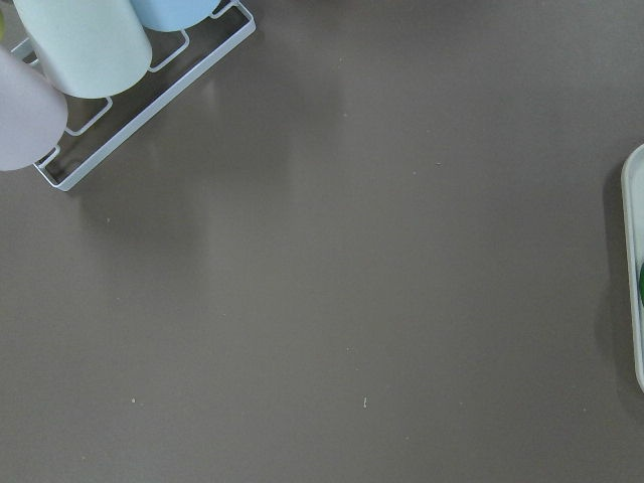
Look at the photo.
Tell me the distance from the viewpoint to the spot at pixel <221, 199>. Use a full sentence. The spot at pixel <221, 199> has a depth from the camera of 40.3 centimeters.
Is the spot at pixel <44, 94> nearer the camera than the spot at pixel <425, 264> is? Yes.
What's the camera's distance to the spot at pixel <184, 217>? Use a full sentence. The distance from the camera to the spot at pixel <184, 217> is 40.1 centimeters.
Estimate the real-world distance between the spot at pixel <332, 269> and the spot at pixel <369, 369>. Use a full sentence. The distance of the spot at pixel <332, 269> from the spot at pixel <369, 369> is about 8.7 centimeters.
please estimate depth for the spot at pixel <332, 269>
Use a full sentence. The spot at pixel <332, 269> sits 39.1 centimeters from the camera.
